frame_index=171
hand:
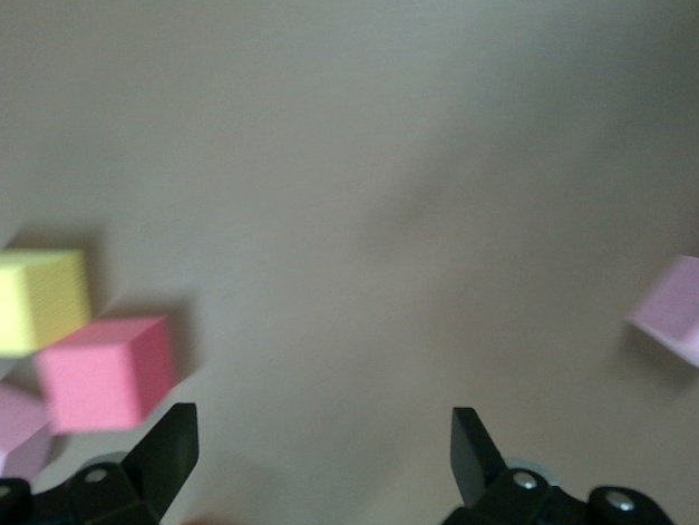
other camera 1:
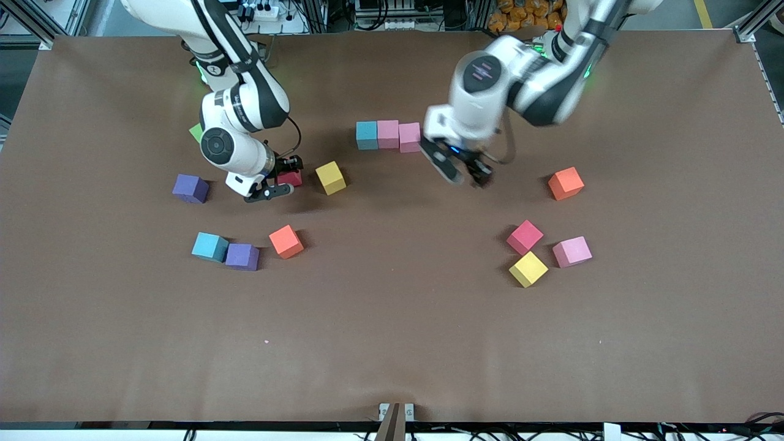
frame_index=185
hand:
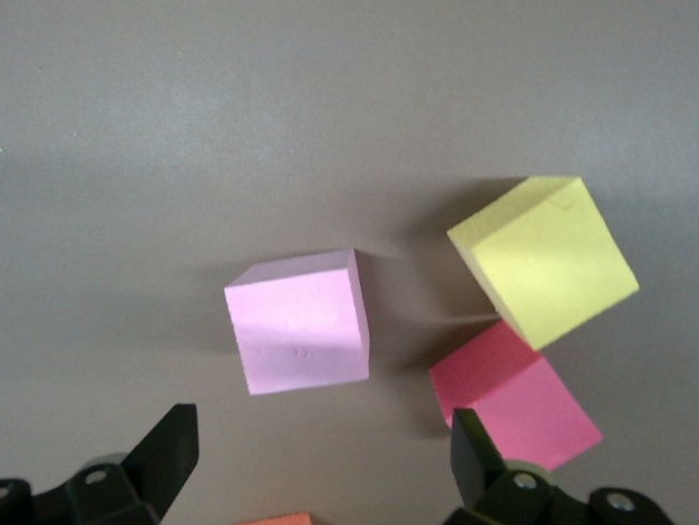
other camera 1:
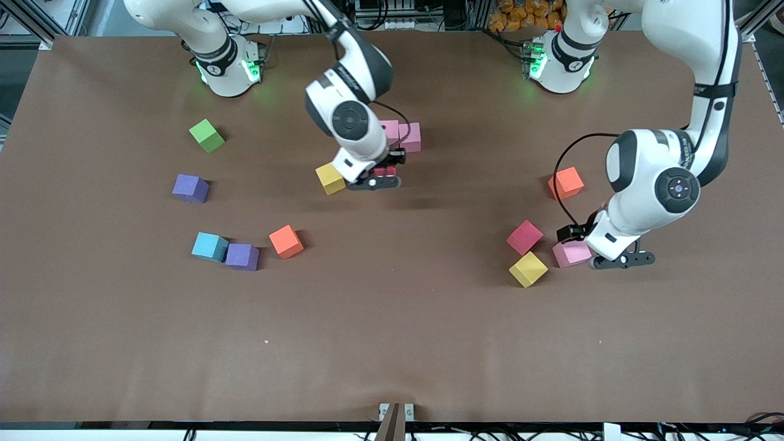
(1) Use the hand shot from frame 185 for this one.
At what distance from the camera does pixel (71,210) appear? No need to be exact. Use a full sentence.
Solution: The z-distance from the camera to pixel (71,210) is 27 centimetres.
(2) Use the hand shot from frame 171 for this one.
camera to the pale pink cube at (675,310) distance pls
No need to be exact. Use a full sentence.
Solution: The distance between the lens and the pale pink cube at (675,310) is 30 centimetres.
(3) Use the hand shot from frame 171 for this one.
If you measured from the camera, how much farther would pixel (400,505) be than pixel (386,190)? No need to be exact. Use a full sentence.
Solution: With pixel (386,190) set to zero depth, pixel (400,505) sits at 5 centimetres.
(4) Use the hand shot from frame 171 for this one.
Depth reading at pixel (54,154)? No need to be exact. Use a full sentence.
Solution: Measured from the camera, pixel (54,154) is 32 centimetres away.
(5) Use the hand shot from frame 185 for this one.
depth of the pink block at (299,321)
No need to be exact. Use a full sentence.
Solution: The estimated depth of the pink block at (299,321) from the camera is 22 centimetres.
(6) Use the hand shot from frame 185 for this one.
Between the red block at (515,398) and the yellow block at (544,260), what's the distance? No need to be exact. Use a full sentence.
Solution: Between the red block at (515,398) and the yellow block at (544,260), the distance is 7 centimetres.
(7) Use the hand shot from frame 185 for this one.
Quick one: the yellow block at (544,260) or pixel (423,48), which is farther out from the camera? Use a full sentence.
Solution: Between pixel (423,48) and the yellow block at (544,260), the more distant from the lens is pixel (423,48).
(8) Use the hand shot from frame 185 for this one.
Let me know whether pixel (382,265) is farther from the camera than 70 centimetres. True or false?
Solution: False
